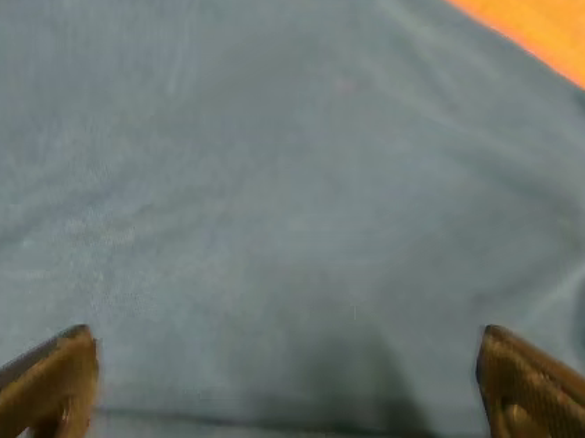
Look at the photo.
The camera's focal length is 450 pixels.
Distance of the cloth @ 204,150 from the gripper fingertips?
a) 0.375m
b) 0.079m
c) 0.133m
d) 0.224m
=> c
